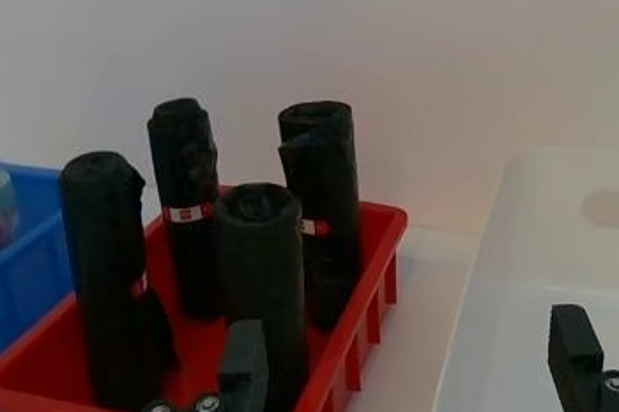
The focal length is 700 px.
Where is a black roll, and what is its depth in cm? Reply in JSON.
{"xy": [129, 342], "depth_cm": 39.7}
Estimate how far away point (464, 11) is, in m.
0.546
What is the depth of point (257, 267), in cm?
32.7
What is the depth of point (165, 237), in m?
0.496
